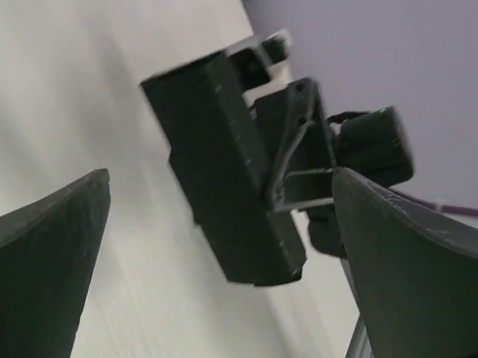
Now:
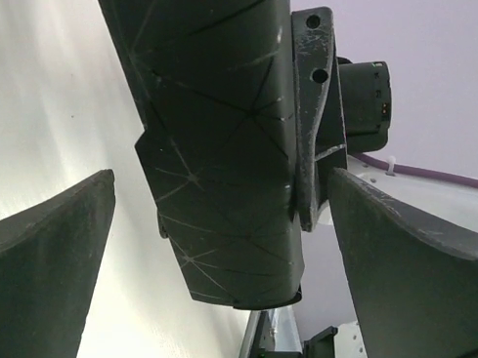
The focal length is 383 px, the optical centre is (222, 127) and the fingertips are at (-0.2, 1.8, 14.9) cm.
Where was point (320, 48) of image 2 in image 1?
[303, 103]
